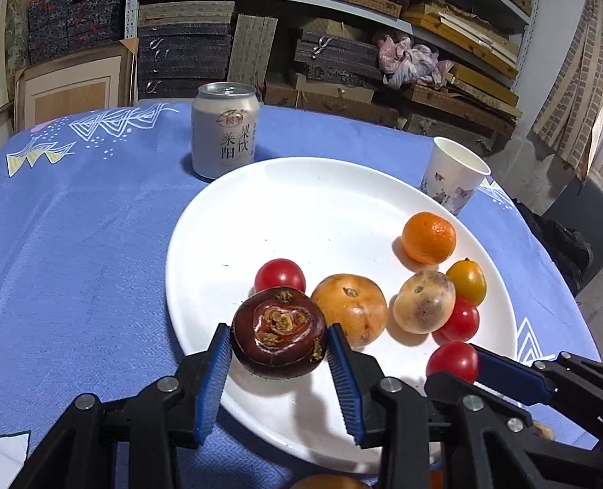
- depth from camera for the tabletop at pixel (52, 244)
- I'd estimate 16.6 centimetres.
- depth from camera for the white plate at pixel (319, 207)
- I'd estimate 24.7 centimetres.
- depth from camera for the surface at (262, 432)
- I'd estimate 9.2 centimetres.
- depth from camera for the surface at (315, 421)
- I'd estimate 12.0 centimetres.
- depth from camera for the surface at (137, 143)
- I'd estimate 29.4 centimetres.
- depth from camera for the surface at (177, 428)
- I'd estimate 5.6 centimetres.
